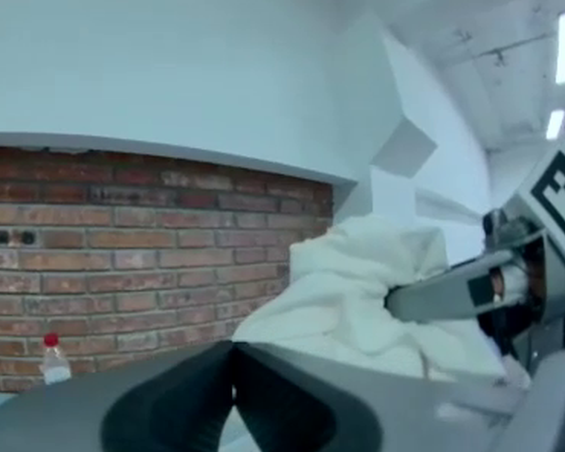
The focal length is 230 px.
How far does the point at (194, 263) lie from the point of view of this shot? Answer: 0.629 m
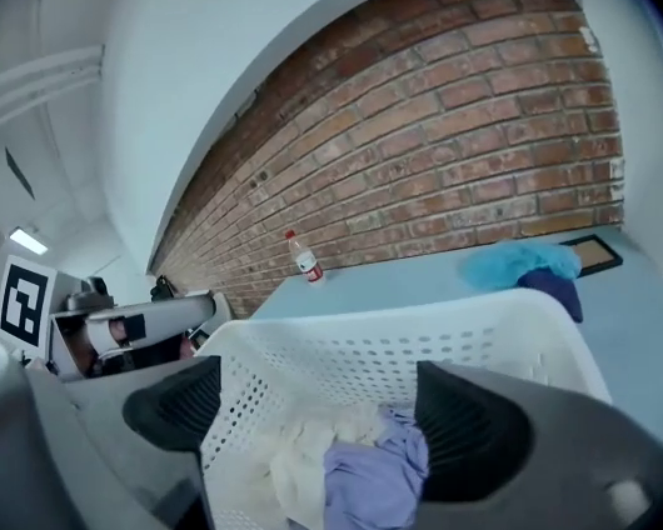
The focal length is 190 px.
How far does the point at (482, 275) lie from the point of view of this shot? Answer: 0.357 m
